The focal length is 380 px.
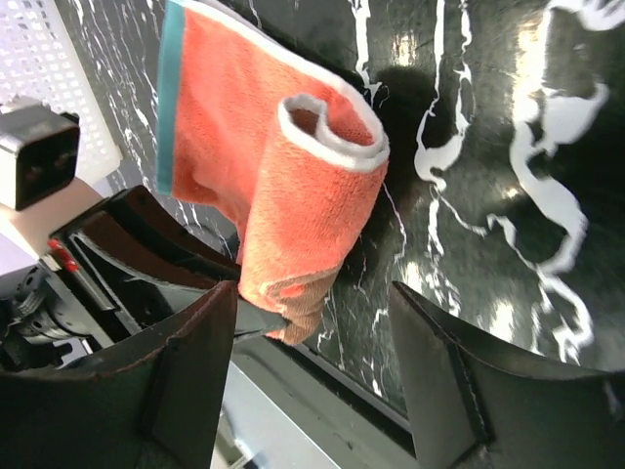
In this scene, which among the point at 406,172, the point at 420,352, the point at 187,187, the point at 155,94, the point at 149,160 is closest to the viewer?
the point at 420,352

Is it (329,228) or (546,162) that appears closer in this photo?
(546,162)

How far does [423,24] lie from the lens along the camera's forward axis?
0.132 m

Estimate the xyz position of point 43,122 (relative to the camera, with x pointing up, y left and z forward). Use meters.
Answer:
(0.058, 0.136, 0.189)

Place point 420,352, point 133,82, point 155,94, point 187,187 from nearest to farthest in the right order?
point 420,352 < point 187,187 < point 155,94 < point 133,82

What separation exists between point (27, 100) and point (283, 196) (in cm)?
15.4

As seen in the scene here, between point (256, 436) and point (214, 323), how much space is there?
2.064ft

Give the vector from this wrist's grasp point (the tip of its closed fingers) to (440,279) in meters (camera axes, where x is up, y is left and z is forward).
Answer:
(0.000, -0.060, 0.029)

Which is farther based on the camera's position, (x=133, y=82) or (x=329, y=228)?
(x=133, y=82)

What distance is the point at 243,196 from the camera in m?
0.251

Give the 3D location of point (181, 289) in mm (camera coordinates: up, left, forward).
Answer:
(-28, 74, 208)

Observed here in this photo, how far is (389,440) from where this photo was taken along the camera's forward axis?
0.286 m

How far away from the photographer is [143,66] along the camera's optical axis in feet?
1.101

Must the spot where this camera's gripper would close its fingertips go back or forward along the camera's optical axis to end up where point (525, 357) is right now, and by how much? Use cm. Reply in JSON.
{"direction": "back", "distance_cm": 7.4}

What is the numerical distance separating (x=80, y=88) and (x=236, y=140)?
0.375 meters

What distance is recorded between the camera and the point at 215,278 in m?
0.235

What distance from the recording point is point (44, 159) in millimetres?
191

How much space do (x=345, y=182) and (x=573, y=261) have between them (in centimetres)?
8.2

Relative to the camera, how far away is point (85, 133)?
1.597ft

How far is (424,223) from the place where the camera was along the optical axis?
171mm

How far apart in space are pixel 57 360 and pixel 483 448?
319 mm

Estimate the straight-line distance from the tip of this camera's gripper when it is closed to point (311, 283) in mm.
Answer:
43

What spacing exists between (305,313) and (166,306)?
0.082 metres

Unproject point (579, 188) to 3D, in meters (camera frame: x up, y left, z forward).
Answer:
(0.016, -0.082, 0.117)

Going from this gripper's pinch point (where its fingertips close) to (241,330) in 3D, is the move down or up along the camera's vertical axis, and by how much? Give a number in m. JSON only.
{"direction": "down", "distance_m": 0.034}

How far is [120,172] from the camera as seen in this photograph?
0.574 m

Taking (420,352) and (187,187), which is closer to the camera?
(420,352)
